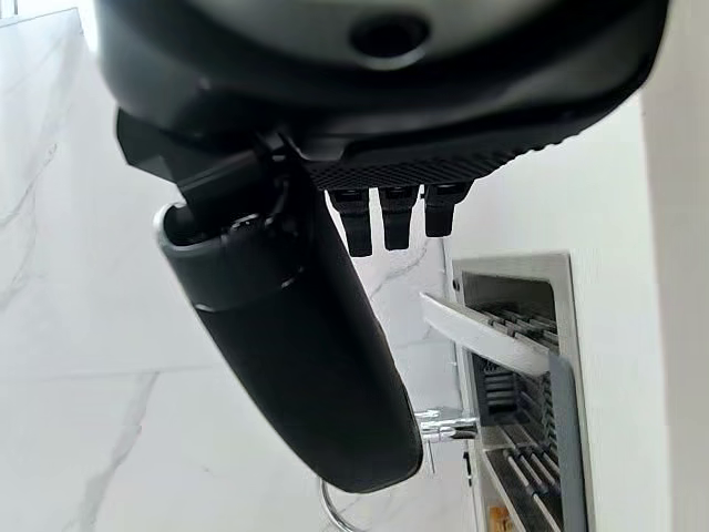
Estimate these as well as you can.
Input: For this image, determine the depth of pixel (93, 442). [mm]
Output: Around 663 millimeters.
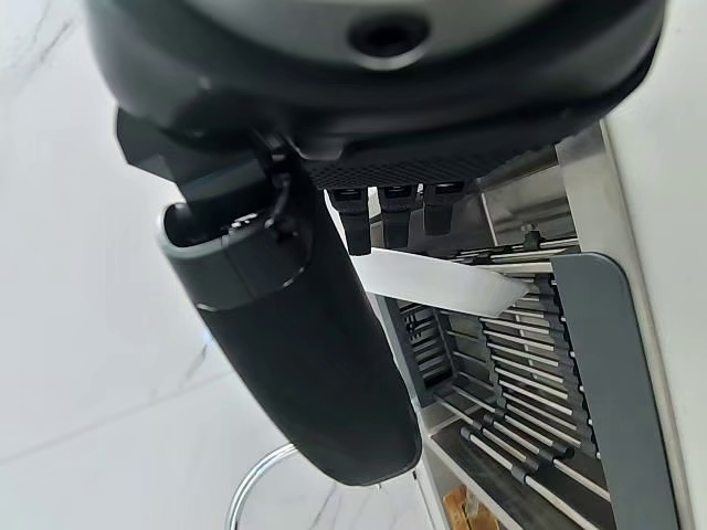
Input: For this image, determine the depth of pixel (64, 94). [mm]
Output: Around 434 millimeters.
